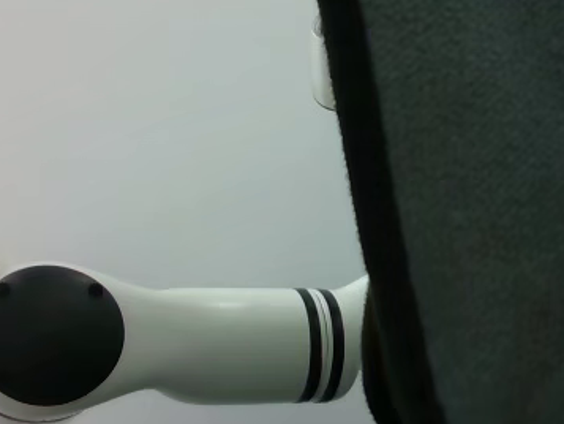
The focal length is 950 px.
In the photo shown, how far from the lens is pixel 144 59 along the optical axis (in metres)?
0.73

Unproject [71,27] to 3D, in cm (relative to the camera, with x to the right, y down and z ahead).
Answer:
(-15.3, -13.5, 74.0)

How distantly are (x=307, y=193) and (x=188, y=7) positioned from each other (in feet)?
0.54

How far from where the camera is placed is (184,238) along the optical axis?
71.7cm

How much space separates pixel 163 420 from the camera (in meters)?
0.69

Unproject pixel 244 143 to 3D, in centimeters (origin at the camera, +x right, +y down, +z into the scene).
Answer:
(-2.8, -5.1, 72.5)

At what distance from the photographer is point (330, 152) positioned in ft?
2.37

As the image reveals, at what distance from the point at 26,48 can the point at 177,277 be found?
202 mm

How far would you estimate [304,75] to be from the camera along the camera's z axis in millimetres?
730

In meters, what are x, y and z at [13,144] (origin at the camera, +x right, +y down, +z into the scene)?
(-0.194, -0.048, 0.730)

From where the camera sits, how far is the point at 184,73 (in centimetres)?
73.3

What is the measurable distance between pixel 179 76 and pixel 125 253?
0.452ft

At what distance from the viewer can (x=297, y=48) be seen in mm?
732

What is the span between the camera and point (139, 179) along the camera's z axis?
0.72 metres

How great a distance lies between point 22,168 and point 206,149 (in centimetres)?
13.2

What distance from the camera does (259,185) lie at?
28.35 inches

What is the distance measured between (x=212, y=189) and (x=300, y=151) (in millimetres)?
72

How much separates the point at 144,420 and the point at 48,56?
10.86 inches
